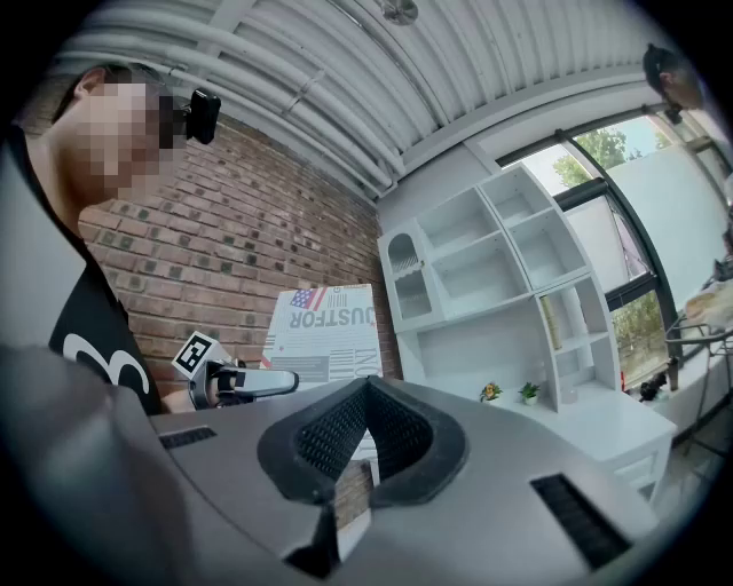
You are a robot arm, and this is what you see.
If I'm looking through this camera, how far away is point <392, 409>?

8 cm

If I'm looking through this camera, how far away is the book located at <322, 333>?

24 cm

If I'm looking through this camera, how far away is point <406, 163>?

143 cm

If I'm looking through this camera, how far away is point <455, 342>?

97 cm

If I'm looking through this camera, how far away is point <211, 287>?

44 cm

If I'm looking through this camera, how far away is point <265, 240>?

66 cm

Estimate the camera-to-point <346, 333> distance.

24 cm

